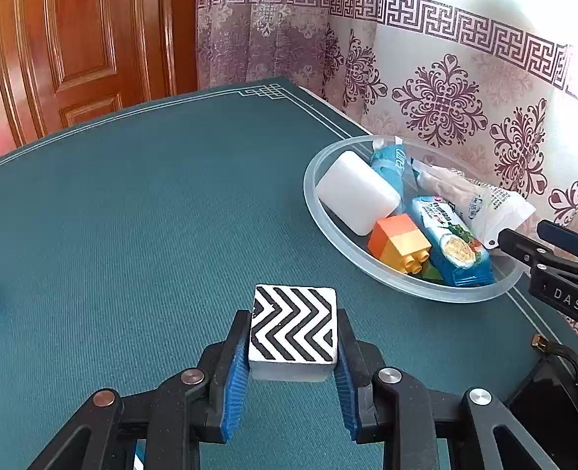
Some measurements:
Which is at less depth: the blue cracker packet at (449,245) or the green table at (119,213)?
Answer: The blue cracker packet
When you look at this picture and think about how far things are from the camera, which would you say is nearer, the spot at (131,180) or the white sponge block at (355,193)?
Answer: The white sponge block at (355,193)
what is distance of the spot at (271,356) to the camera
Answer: Approximately 9.3 centimetres
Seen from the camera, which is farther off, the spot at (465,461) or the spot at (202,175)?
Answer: The spot at (202,175)
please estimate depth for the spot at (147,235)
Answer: Approximately 25.0 centimetres
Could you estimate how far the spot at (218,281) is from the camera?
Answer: Approximately 22.3 centimetres
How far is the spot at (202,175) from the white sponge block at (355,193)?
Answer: Approximately 17.0 centimetres
